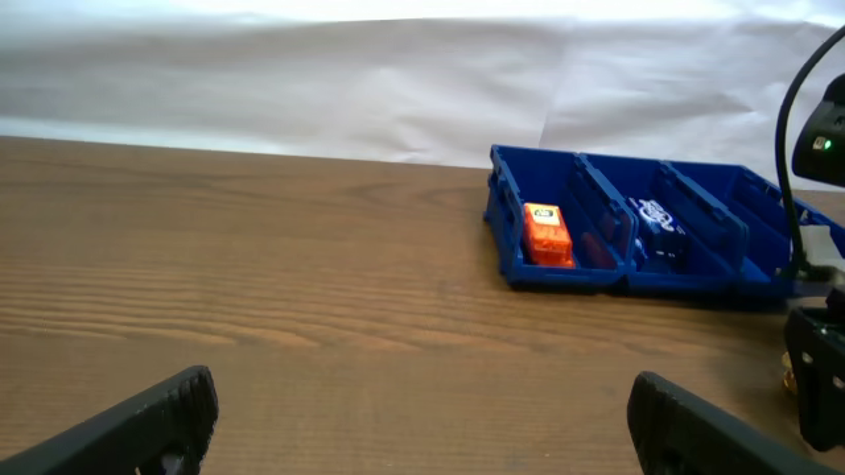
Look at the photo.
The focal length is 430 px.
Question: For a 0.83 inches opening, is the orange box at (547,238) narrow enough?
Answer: No.

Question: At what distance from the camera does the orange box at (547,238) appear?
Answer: Approximately 15.5 inches.

